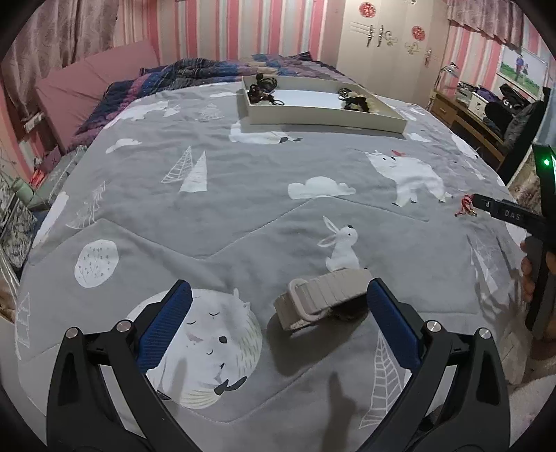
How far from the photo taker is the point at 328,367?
12.2cm

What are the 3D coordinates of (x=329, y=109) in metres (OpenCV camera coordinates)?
(0.090, -0.192, 0.325)

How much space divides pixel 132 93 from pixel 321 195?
1.646m

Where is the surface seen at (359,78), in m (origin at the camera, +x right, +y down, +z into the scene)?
(0.979, -1.714, 2.011)

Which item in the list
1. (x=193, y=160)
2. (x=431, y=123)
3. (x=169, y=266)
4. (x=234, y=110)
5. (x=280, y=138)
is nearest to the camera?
(x=169, y=266)

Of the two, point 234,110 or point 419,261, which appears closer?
point 419,261

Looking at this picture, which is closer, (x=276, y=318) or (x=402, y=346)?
(x=402, y=346)

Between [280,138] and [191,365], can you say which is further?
[280,138]

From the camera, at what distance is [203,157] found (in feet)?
0.859

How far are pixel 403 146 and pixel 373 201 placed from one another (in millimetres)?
210

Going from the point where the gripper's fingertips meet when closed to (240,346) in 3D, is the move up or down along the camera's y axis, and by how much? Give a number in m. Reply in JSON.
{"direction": "down", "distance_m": 0.052}

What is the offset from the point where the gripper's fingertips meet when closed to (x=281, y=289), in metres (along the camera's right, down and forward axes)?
(0.003, 0.018, 0.030)

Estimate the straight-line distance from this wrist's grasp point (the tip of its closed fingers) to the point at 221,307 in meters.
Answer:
0.054

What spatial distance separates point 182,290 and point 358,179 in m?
0.236

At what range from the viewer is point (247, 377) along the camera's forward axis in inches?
4.57

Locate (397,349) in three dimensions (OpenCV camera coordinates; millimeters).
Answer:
(50, 53, 68)

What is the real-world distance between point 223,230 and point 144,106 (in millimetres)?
455

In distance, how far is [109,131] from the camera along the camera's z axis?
0.321 metres

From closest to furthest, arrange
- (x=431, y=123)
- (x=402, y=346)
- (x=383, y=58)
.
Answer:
(x=402, y=346) → (x=431, y=123) → (x=383, y=58)

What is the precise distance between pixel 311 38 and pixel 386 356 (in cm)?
319.4

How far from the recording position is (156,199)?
21.0 centimetres

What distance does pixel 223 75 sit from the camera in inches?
52.66

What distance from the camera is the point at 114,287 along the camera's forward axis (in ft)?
0.469

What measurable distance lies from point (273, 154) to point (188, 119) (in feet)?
0.646

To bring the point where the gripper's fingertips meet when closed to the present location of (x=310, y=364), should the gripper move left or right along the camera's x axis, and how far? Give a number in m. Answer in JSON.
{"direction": "right", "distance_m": 0.023}

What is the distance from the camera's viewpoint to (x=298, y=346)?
0.133m

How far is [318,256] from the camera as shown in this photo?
0.183 meters
